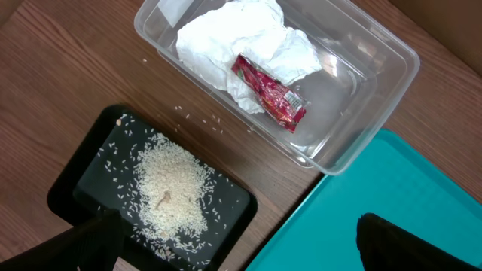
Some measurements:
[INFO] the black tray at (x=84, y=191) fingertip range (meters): 0.396
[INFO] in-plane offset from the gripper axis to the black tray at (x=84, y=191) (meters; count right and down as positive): -0.256, 0.180
